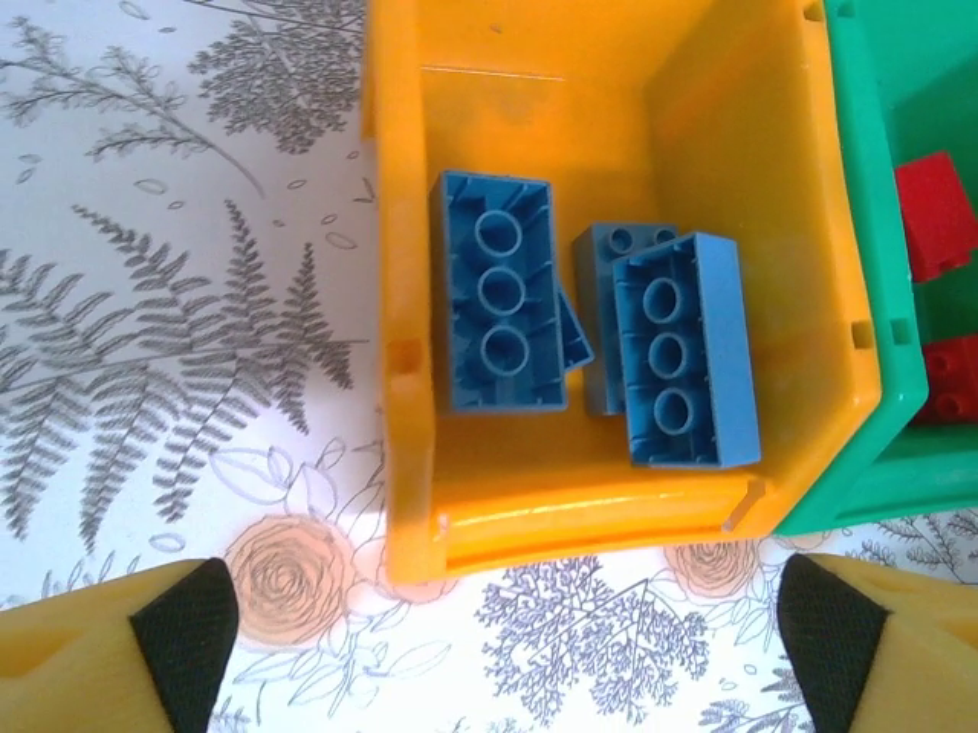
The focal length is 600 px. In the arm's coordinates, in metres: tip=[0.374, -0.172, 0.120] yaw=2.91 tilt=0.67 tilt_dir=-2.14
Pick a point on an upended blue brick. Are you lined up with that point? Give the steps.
Upended blue brick: at (497, 220)
Spot straight below the gripper: (444, 543)
Offset right in the picture ≈ 0.013 m
Offset up in the picture ≈ 0.085 m
Picture right, in the arm's axes = (cos(yaw), sin(yaw)) = (cos(2.91), sin(2.91)) = (-0.973, 0.230)
Picture up, in the arm's axes = (-sin(yaw), cos(yaw)) = (-0.230, -0.973)
Move = offset right × picture right + offset up × picture up = 0.013 × (-0.973, 0.230) + 0.085 × (-0.230, -0.973) = (-0.032, -0.080) m
Goal = tip + move = (0.374, -0.172) + (-0.032, -0.080) = (0.342, -0.252) m
Distance to move = √((-0.032)² + (-0.080)²) = 0.086 m
Lined up (within 0.02 m)? 0.086 ≥ 0.02, so no
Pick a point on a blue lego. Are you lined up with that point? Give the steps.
Blue lego: at (691, 411)
Spot straight below the gripper: (444, 543)
Offset right in the picture ≈ 0.066 m
Offset up in the picture ≈ 0.033 m
Picture right, in the arm's axes = (cos(yaw), sin(yaw)) = (cos(2.91), sin(2.91)) = (-0.973, 0.230)
Picture up, in the arm's axes = (-sin(yaw), cos(yaw)) = (-0.230, -0.973)
Move = offset right × picture right + offset up × picture up = 0.066 × (-0.973, 0.230) + 0.033 × (-0.230, -0.973) = (-0.072, -0.017) m
Goal = tip + move = (0.374, -0.172) + (-0.072, -0.017) = (0.302, -0.189) m
Distance to move = √((-0.072)² + (-0.017)²) = 0.074 m
Lined up (within 0.02 m)? 0.074 ≥ 0.02, so no
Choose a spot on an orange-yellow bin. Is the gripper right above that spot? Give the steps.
Orange-yellow bin: at (683, 113)
Spot straight below the gripper: (444, 543)
Offset right in the picture ≈ 0.084 m
Offset up in the picture ≈ 0.139 m
Picture right, in the arm's axes = (cos(yaw), sin(yaw)) = (cos(2.91), sin(2.91)) = (-0.973, 0.230)
Picture up, in the arm's axes = (-sin(yaw), cos(yaw)) = (-0.230, -0.973)
Move = offset right × picture right + offset up × picture up = 0.084 × (-0.973, 0.230) + 0.139 × (-0.230, -0.973) = (-0.114, -0.116) m
Goal = tip + move = (0.374, -0.172) + (-0.114, -0.116) = (0.260, -0.288) m
Distance to move = √((-0.114)² + (-0.116)²) = 0.163 m
Lined up (within 0.02 m)? 0.163 ≥ 0.02, so no
